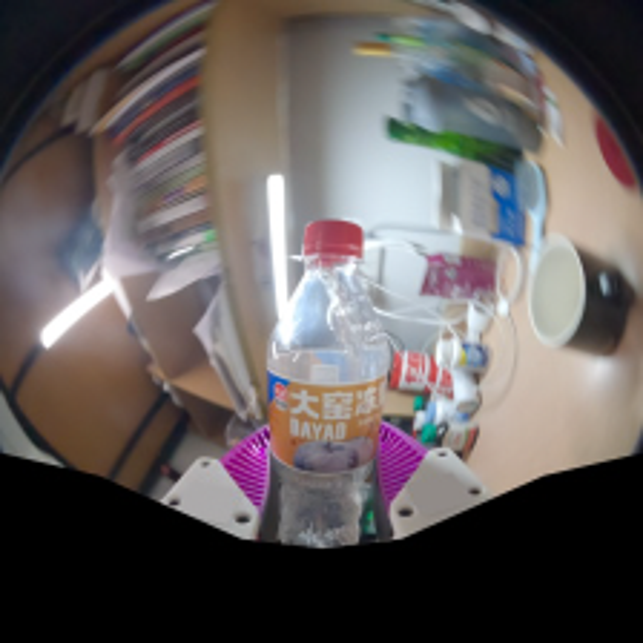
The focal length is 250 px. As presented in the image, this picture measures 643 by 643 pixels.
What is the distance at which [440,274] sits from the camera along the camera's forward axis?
17.40 inches

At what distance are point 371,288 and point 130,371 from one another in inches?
33.89

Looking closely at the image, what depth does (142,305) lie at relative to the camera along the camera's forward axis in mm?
541

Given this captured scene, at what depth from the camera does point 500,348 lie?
37.7cm

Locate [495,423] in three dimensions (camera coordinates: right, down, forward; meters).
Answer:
(0.298, 0.179, 0.328)

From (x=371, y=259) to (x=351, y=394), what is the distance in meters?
0.61

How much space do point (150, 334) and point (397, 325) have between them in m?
0.71

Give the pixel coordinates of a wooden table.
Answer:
(87, 374)

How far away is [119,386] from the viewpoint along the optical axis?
617 mm

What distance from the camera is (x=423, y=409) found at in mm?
570

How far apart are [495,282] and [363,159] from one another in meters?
0.42

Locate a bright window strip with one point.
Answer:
(277, 216)

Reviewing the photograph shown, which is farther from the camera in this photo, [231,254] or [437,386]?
[437,386]

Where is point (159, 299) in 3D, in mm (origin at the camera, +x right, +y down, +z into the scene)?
(-468, -58, 605)

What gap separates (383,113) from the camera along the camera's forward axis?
0.43 meters

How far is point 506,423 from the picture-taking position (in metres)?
0.29

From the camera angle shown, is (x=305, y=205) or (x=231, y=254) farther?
(x=305, y=205)

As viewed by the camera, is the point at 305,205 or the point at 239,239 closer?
the point at 239,239

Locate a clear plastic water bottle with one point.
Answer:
(325, 388)

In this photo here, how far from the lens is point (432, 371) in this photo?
1.853ft
